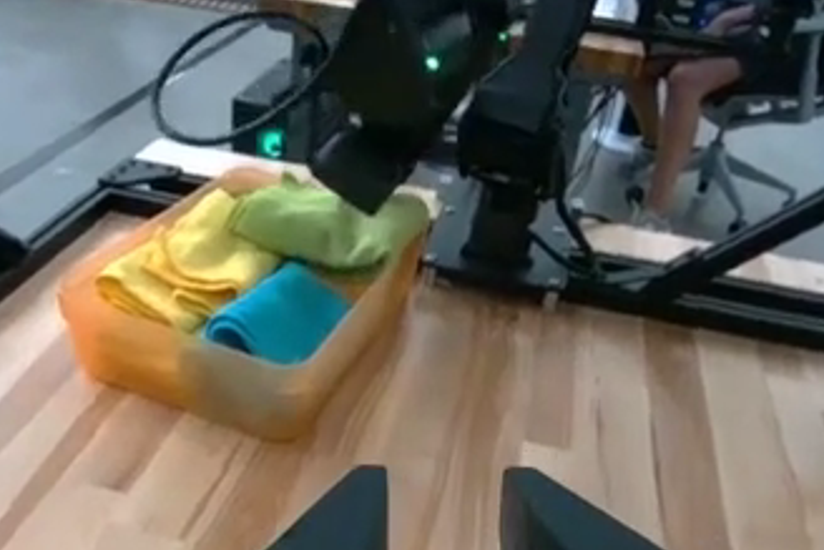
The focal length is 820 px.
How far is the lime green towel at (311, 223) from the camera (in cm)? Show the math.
Actual size ≈ 14.0 cm
Opposite edges: (233, 212), (412, 238)
Size in the image = √((412 - 233)² + (238 - 212)²) = 181 px
Distance from the camera = focal length × actual size / size in the image = 820 × 14.0 / 181 = 63.4 cm
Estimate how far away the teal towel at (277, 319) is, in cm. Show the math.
Actual size ≈ 5.8 cm
Opposite edges: (246, 294), (314, 350)
Size in the image = √((314 - 246)² + (350 - 294)²) = 88 px
Distance from the camera = focal length × actual size / size in the image = 820 × 5.8 / 88 = 54.0 cm
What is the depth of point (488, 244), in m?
0.72
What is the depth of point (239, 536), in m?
0.47
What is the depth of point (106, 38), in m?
4.44
